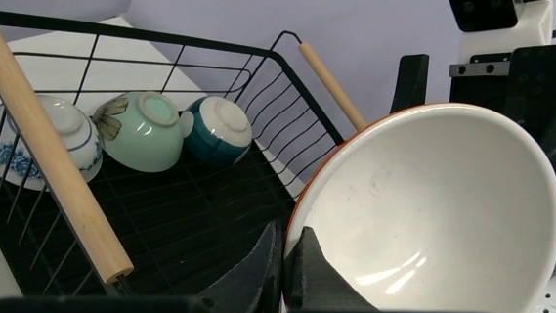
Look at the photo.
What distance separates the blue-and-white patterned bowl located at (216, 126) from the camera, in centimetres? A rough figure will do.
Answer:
The distance from the camera to the blue-and-white patterned bowl located at (216, 126) is 55 centimetres.
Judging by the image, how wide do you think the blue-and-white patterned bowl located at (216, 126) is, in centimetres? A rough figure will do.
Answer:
The physical width of the blue-and-white patterned bowl located at (216, 126) comes out to 11 centimetres.
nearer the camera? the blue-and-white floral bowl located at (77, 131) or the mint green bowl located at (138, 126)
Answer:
Comparing how far the blue-and-white floral bowl located at (77, 131) and the mint green bowl located at (138, 126) are from the camera, the nearer is the blue-and-white floral bowl.
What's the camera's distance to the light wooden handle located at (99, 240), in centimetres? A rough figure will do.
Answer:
In camera coordinates, the light wooden handle located at (99, 240) has a depth of 23 centimetres.
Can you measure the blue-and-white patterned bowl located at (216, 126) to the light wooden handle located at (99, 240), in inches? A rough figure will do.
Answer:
The direct distance between the blue-and-white patterned bowl located at (216, 126) and the light wooden handle located at (99, 240) works out to 13 inches.
